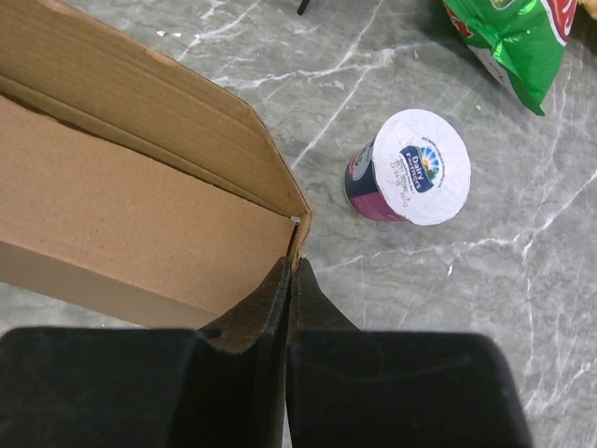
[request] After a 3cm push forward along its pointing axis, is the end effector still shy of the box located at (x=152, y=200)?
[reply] No
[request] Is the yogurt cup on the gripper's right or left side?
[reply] right
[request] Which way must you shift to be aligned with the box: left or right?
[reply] left
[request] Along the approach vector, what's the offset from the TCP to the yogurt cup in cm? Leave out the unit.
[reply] 8.5
